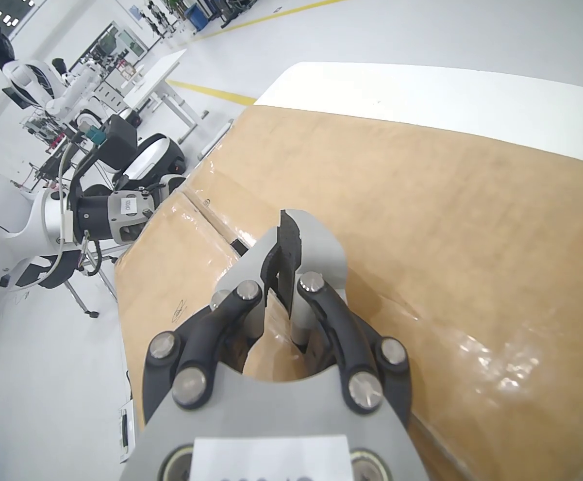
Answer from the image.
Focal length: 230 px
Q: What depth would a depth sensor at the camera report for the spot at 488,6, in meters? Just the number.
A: 1.073
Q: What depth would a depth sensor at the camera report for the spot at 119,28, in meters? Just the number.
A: 4.766
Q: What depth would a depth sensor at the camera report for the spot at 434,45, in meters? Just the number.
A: 1.166
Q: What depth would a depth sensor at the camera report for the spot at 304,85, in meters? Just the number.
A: 0.517
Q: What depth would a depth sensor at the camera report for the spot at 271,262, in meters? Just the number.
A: 0.104
